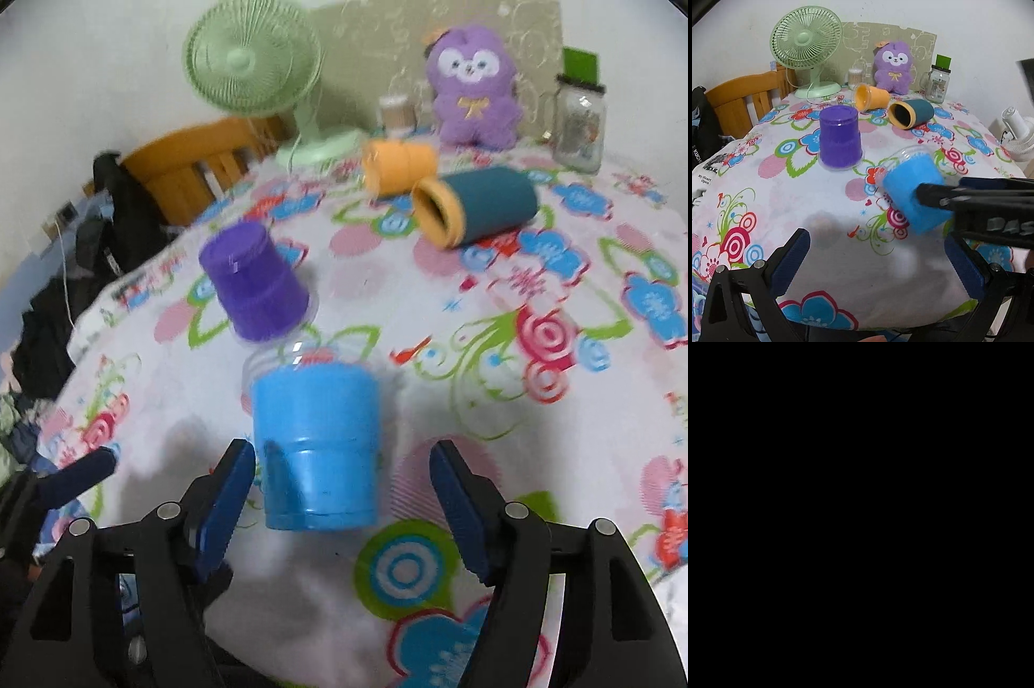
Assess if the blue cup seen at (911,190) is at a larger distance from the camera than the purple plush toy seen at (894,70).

no

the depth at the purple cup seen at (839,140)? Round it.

Its depth is about 21 centimeters.

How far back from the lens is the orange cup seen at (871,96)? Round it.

It's about 35 centimeters away.

